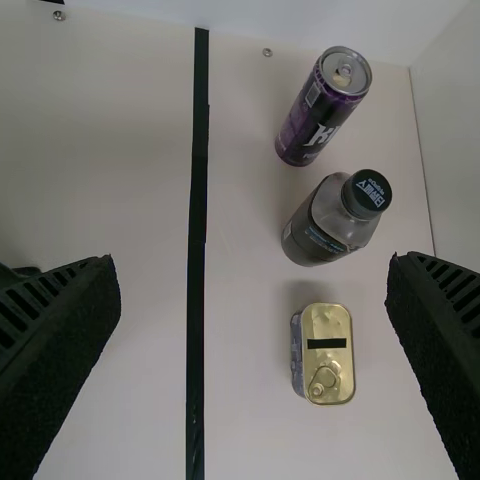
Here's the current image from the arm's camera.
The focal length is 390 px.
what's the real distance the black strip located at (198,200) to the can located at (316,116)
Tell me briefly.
I get 6.4 in.
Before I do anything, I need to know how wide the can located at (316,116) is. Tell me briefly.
2.1 in wide.
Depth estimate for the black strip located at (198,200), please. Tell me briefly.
Maybe 17.8 in.
